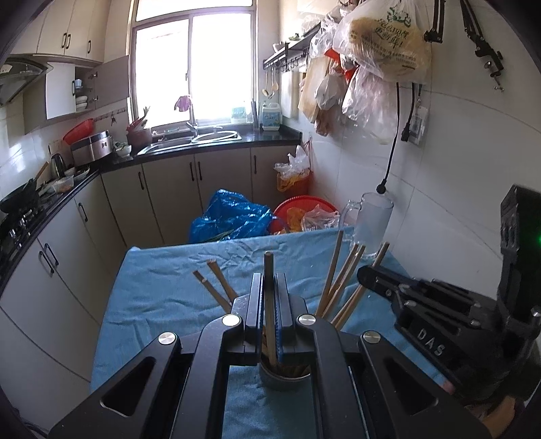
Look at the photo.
Ranking the spot at pixel (126, 183) and the spot at pixel (144, 343) by depth, the farther comes out as the spot at pixel (126, 183).
Ranking the spot at pixel (168, 226) and the spot at pixel (362, 248) by depth, the farther comes out as the spot at pixel (168, 226).
Ranking the spot at pixel (289, 156) and the spot at pixel (273, 139) by depth, the farther comes out as the spot at pixel (273, 139).
